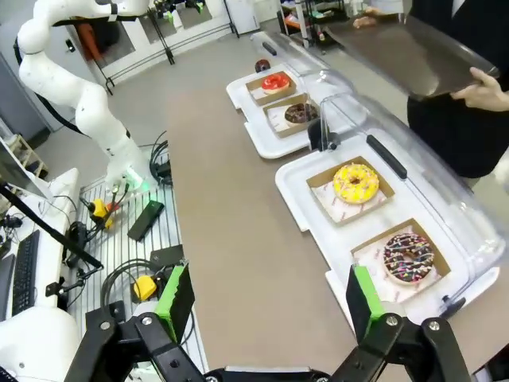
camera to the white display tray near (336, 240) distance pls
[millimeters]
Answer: Its depth is about 528 millimeters.
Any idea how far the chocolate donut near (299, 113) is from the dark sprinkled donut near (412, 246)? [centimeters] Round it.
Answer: Around 46 centimeters.
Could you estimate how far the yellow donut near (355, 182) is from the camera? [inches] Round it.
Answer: It's about 23 inches away.
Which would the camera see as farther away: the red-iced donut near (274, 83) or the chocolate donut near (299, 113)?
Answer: The red-iced donut is more distant.
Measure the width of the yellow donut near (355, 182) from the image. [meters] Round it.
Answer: Approximately 0.09 meters.
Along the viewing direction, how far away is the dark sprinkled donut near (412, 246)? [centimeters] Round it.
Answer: Somewhere near 45 centimeters.
